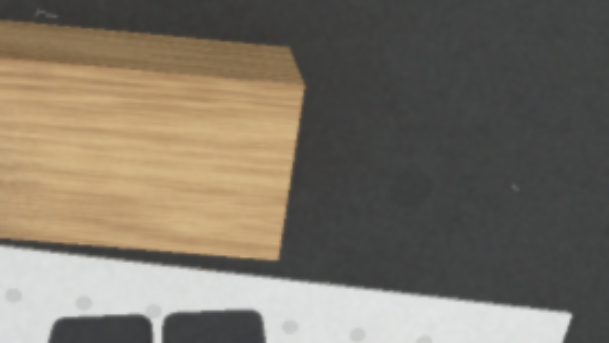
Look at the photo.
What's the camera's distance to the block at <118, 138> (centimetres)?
Roughly 16.0 cm.
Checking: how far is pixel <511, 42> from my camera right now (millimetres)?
Roughly 191 mm.
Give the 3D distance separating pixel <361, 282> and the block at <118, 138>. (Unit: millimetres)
Roughly 78 mm.
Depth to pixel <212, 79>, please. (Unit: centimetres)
Roughly 15.8 cm.
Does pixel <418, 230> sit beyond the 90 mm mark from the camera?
Yes.
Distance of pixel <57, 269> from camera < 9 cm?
No.
